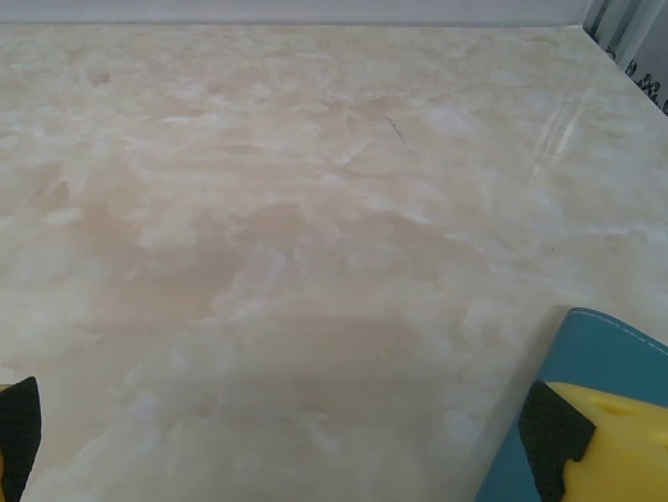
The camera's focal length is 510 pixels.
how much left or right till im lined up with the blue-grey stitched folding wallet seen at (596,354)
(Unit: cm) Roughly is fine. 13 centimeters to the right
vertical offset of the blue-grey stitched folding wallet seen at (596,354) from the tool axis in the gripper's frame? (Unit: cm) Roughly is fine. 6 centimeters down
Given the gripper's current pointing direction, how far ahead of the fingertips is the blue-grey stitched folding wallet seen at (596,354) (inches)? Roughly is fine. 3 inches
